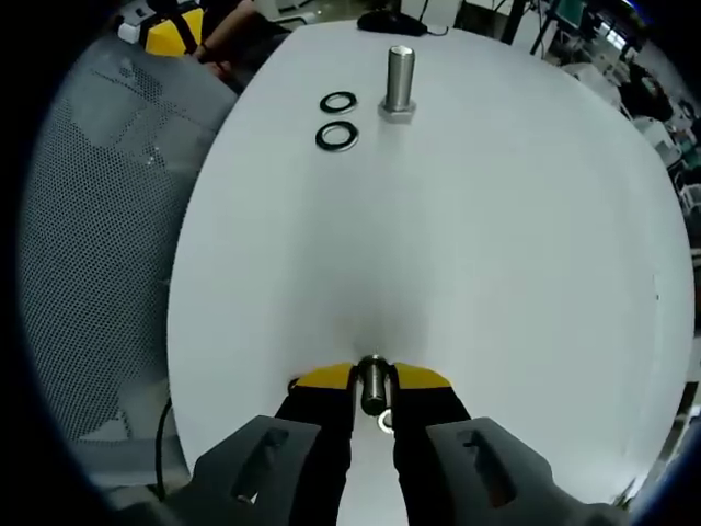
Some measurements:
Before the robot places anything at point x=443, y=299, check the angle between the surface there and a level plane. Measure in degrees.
~0°
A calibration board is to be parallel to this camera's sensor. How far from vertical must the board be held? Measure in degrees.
~76°
